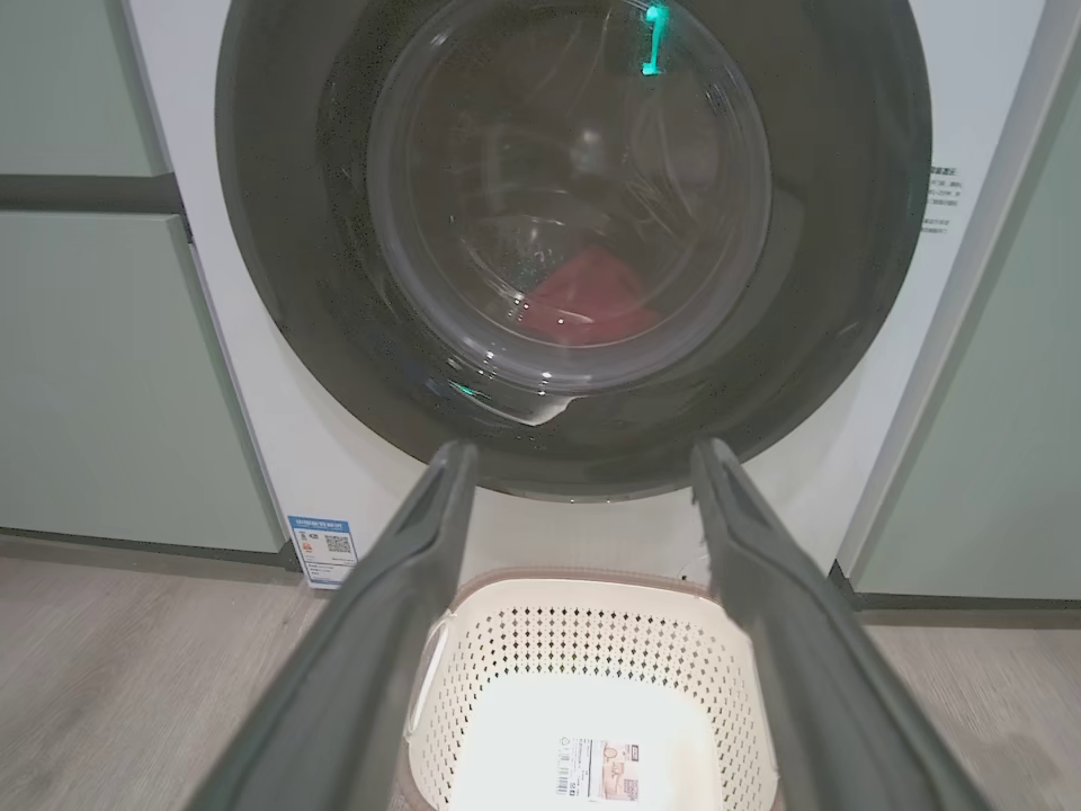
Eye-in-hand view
Operator: Verify: width of the red clothes > 20 cm?
Robot: no
Operator: the blue sticker or the round black-rimmed door nearer to camera
Tell me briefly.
Robot: The round black-rimmed door is the nearer one.
Operator: I want to know how far the red clothes is from the camera. Tell me briefly.
Robot: That's 47.2 cm.
Operator: Distance of the blue sticker relative to the red clothes? Tell me briefly.
Robot: The distance is about 42.2 cm.
